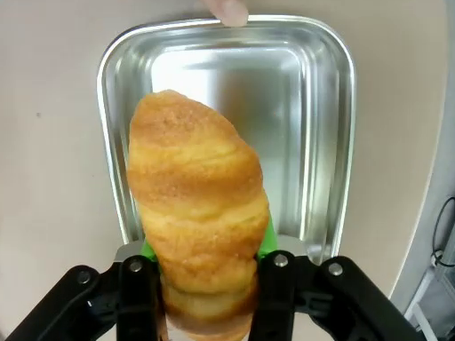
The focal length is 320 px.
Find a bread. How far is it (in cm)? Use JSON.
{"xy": [195, 208], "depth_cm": 9.8}
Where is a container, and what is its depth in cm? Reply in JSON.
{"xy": [309, 109], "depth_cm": 19.3}
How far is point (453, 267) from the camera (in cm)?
106.7
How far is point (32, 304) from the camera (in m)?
0.295
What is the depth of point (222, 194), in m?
0.099
